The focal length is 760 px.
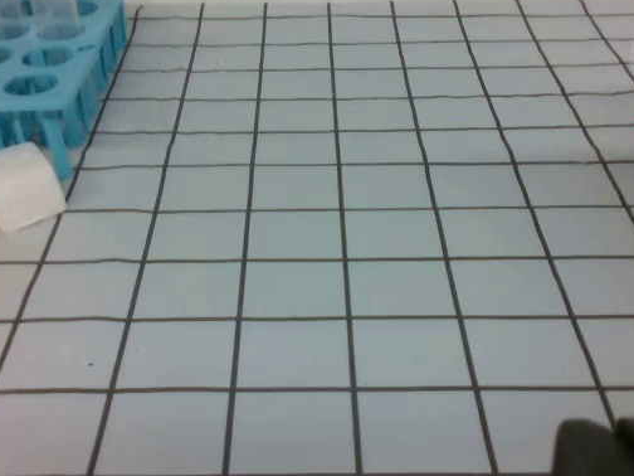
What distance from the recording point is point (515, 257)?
35.1cm

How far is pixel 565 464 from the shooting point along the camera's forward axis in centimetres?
10.6

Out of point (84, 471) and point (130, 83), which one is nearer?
point (84, 471)

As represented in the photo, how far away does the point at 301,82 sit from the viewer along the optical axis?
0.478 metres

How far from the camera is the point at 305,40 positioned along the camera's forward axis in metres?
0.523

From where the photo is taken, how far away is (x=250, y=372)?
29.3 centimetres

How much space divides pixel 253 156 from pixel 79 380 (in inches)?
6.64

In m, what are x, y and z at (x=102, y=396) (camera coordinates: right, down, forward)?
(-0.080, 0.059, 0.282)

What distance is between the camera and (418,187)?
393 millimetres

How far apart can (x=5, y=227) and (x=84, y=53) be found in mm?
105

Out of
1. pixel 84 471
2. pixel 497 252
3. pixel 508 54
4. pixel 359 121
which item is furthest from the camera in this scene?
pixel 508 54

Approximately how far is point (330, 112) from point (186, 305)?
17.6 centimetres

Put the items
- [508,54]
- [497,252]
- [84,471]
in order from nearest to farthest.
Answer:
[84,471] < [497,252] < [508,54]

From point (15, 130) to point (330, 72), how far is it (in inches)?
7.92

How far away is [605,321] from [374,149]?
0.517 ft

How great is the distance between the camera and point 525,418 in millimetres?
280

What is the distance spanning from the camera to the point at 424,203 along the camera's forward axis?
382 mm

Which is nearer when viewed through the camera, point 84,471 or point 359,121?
point 84,471

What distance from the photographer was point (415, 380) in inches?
11.49

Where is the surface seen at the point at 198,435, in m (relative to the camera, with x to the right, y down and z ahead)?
(-0.043, 0.071, 0.269)

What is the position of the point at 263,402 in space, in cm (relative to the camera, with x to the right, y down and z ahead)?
(-2.0, 6.2, 28.2)

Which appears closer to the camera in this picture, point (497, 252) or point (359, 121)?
point (497, 252)

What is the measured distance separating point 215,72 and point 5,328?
0.237 m
